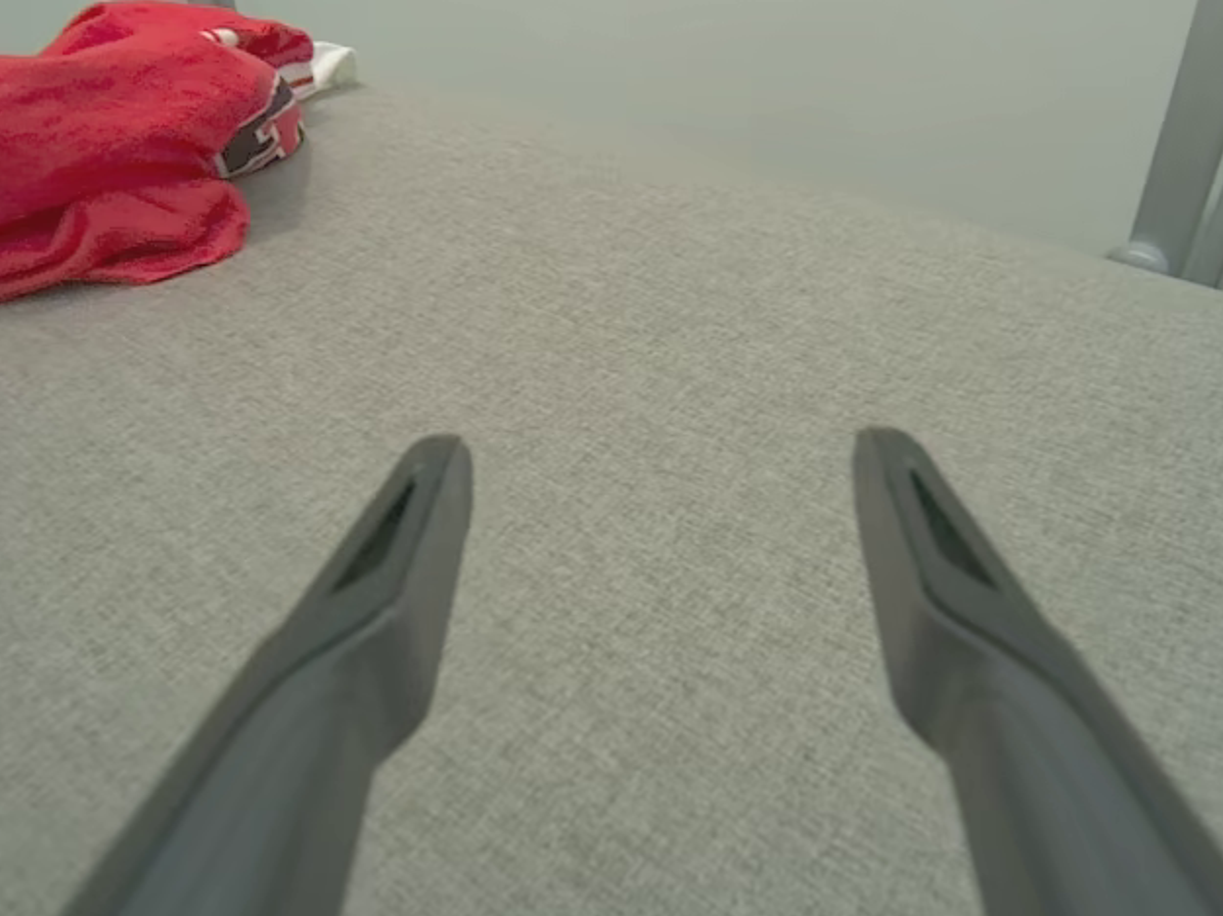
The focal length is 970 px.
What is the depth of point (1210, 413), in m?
0.26
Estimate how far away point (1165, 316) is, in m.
0.30
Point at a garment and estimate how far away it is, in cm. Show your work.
Pixel: (0, 153)
Endpoints: (15, 55), (45, 288)
Apparent span = √((45 − 15)² + (288 − 55)²) = 235 px
True span ≈ 7.5 cm
Distance from the camera = focal length × true span ÷ apparent span = 970 × 7.5 ÷ 235 = 31.0 cm
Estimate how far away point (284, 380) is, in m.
0.28
